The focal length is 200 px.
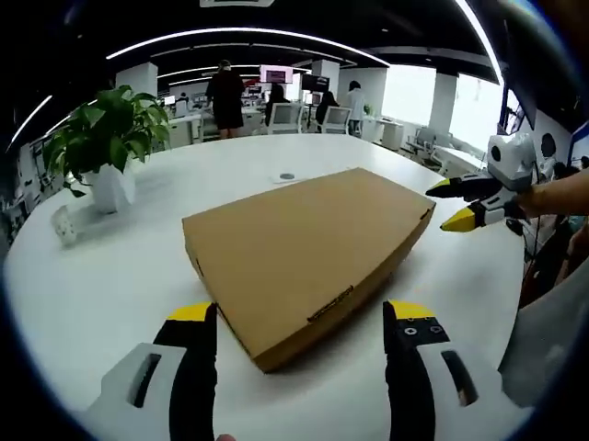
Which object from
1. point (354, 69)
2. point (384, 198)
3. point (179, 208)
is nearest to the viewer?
point (384, 198)

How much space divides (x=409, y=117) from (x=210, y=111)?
15.669 feet

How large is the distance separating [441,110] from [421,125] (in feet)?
2.38

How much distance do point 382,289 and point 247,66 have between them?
23.835 feet

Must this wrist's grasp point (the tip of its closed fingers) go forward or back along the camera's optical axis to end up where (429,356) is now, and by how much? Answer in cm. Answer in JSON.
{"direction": "back", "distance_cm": 7.7}

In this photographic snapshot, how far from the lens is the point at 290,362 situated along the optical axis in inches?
5.99

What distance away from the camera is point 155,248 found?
255 millimetres

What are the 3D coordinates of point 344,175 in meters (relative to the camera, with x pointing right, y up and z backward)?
(0.067, 0.067, -0.288)

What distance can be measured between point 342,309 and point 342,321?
0.08 meters

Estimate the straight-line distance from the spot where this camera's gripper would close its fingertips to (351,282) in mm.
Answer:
39

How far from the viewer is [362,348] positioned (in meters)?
0.17

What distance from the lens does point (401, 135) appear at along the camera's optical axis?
4.16 meters

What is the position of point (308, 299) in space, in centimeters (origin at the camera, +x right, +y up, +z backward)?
(0.5, -5.1, -11.7)

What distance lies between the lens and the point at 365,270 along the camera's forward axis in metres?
0.14

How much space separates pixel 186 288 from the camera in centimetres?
20.9

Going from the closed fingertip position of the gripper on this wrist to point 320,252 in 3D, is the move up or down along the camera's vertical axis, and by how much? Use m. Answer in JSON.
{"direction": "up", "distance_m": 0.024}

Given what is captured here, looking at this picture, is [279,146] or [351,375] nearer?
[351,375]

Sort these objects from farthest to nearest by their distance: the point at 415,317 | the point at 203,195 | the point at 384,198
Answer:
the point at 203,195 > the point at 384,198 > the point at 415,317

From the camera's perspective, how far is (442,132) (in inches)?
126.87

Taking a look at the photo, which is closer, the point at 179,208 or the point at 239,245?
the point at 239,245

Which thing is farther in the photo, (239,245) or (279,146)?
(279,146)

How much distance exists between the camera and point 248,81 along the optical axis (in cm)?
520.7

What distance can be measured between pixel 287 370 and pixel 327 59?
7.25 meters

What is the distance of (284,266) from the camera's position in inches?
5.44

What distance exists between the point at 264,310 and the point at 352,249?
0.09m

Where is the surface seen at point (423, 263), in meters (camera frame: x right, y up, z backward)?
(0.203, -0.072, -0.269)

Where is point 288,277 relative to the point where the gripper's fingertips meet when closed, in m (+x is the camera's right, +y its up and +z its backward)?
(-0.006, 0.010, -0.006)
